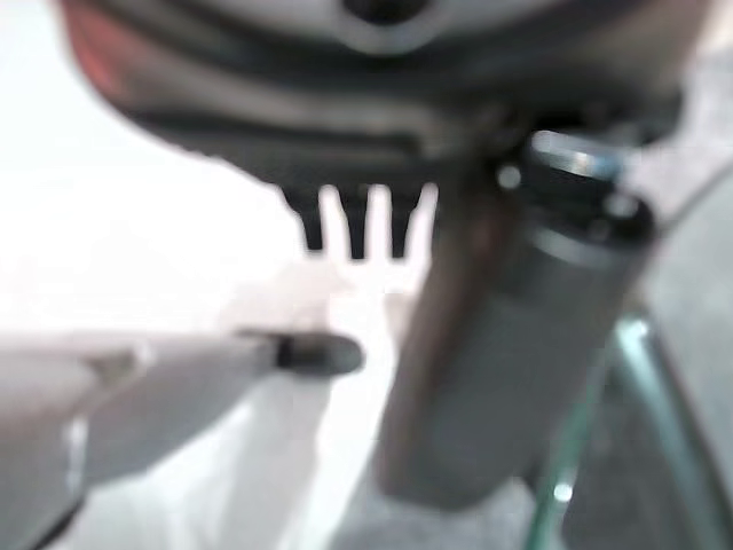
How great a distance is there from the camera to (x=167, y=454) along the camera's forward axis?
6.93 inches

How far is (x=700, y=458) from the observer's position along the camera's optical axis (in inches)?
3.82

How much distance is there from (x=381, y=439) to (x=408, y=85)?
0.288 ft

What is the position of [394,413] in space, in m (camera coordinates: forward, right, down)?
(0.088, 0.003, 0.031)

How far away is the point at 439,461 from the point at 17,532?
122 mm

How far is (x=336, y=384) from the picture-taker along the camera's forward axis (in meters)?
0.468

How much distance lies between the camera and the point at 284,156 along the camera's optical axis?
60 mm

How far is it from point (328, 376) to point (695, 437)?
40.4 cm

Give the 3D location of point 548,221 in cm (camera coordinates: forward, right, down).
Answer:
(4.6, 2.2, -0.9)

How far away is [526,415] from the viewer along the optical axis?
0.064m

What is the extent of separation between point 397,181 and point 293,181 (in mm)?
23

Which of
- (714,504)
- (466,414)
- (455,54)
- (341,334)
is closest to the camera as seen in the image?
(455,54)

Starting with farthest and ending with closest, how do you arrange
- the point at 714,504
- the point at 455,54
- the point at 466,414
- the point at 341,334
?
the point at 341,334, the point at 714,504, the point at 466,414, the point at 455,54

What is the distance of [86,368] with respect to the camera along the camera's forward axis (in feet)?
0.478

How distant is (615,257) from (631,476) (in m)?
0.101

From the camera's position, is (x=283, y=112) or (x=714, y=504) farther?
(x=714, y=504)

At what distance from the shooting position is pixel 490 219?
0.053m

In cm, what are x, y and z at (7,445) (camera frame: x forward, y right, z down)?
(9.5, -10.7, 4.4)

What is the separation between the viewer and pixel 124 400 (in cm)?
14.9

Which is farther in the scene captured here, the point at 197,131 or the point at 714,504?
the point at 714,504

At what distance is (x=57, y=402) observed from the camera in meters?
0.120
